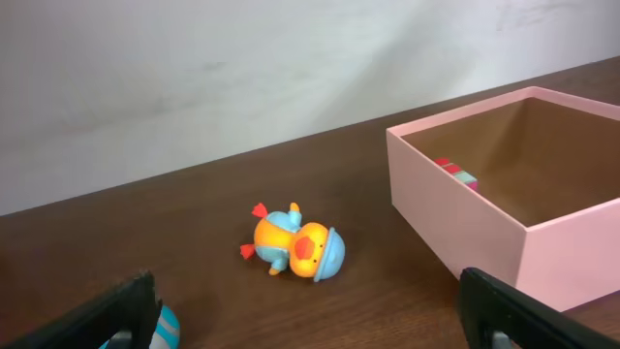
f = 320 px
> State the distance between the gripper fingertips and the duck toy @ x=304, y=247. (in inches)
Approx. 7.8 inches.
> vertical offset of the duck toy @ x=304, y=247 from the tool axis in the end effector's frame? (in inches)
Down: 4.6 inches.
